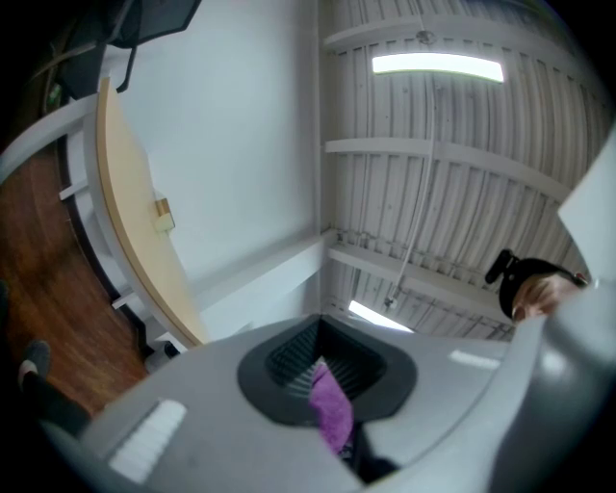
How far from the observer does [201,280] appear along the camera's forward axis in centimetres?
113.3

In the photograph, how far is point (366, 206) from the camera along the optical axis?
194.0 cm

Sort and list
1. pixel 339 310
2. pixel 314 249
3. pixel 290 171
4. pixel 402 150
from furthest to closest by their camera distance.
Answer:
pixel 339 310
pixel 314 249
pixel 290 171
pixel 402 150

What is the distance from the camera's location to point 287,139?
1.388 m

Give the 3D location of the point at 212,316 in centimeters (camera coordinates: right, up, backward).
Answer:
(-91.4, -64.7, -104.0)

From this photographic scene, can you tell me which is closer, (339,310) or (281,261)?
(281,261)

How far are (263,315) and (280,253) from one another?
0.968m

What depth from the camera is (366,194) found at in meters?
1.863

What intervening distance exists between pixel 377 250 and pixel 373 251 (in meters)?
0.060

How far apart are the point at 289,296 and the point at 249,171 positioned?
1854mm

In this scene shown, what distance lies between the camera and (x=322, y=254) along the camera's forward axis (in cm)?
221.1

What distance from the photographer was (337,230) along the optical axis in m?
2.384

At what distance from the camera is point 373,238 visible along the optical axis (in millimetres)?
2046

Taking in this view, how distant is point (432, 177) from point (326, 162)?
51.91 inches

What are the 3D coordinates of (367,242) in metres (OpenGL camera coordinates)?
(0.787, 0.019, -2.132)

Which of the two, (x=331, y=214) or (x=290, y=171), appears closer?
(x=290, y=171)

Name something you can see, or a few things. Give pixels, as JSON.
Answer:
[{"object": "thin purple strip", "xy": [330, 403]}]

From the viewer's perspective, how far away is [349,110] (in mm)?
1492
